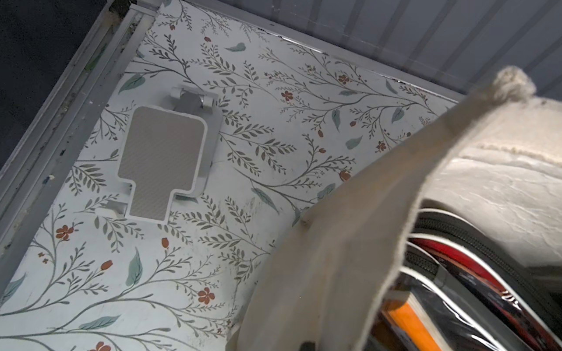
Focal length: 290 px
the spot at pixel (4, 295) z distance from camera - 10.7 inches
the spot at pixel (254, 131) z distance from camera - 14.5 inches
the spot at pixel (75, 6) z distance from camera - 15.9 inches
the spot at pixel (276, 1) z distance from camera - 17.9 inches
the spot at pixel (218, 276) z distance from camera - 11.8 inches
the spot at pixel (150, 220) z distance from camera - 10.6 inches
